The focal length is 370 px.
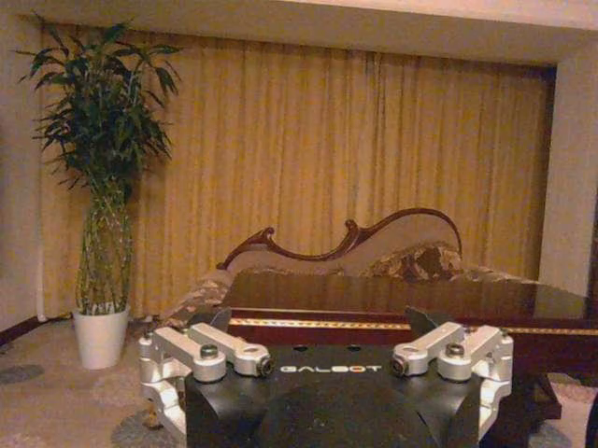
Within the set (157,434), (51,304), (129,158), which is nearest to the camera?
(157,434)

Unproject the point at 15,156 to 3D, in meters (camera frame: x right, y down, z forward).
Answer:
(-2.010, -0.510, 2.564)

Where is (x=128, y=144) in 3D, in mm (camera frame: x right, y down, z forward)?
(-1056, -518, 2241)

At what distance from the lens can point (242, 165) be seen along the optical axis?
117.20 inches

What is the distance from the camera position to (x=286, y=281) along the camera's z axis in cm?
125.8

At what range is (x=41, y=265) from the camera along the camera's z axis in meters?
2.86

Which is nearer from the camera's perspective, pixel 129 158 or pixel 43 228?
pixel 129 158

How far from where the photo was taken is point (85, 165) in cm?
220.5

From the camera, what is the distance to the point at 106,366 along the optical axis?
2.27 meters

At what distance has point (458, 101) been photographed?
310.3 cm

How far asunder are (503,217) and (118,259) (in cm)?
309.1

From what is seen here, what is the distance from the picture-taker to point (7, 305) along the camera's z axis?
256.5cm

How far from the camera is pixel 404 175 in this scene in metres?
3.10

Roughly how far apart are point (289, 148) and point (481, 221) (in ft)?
5.84

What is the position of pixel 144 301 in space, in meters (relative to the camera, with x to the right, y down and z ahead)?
(-1.274, 0.591, 2.982)

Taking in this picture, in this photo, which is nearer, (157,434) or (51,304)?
(157,434)

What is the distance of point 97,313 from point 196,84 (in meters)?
1.84

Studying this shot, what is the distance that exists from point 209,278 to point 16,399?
1146mm

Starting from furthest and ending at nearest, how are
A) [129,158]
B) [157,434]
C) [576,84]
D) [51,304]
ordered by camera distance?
1. [51,304]
2. [576,84]
3. [129,158]
4. [157,434]

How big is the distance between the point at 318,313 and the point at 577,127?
8.600ft

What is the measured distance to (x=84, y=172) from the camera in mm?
2219

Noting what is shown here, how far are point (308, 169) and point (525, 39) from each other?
5.809 feet

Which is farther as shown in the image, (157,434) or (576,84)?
(576,84)
